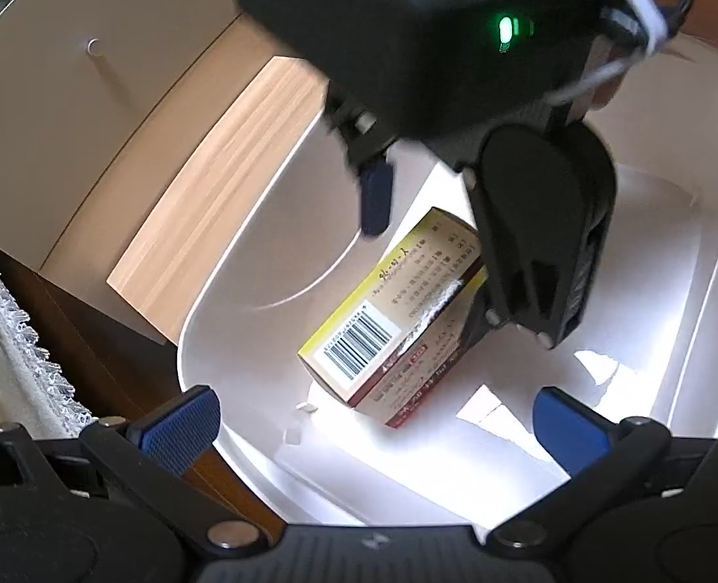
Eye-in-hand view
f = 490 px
What depth does the camera see the point at (588, 565) at? 5 cm.
I want to know how far the point at (616, 434) is from the camera. 10 cm.
For this image, determine the depth of the point at (214, 519). 7 cm.
Does the point at (186, 431) appear closer to the camera than the point at (692, 491) in this picture? Yes or no? No.
Camera-to-point at (33, 549) range? 5 cm.
Depth to the point at (588, 490), please. 7 cm.
If I drew a straight line from the point at (588, 490) to the point at (588, 565), how long would it be? 2 cm.
